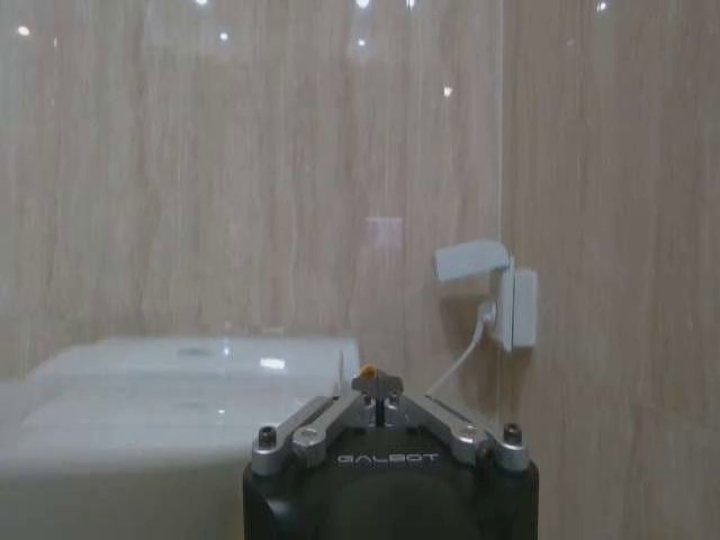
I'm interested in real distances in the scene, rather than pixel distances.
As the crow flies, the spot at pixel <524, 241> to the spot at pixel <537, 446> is 249 millimetres.
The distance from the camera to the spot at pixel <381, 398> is 167 millimetres.
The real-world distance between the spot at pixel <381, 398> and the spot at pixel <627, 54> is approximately 404 millimetres.
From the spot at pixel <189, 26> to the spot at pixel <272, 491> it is 811 millimetres.
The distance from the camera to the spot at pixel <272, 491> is 116 millimetres.
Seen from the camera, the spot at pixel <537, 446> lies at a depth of 567 millimetres.
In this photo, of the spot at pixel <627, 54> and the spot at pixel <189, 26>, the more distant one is the spot at pixel <189, 26>.
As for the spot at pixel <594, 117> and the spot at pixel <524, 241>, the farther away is the spot at pixel <524, 241>.
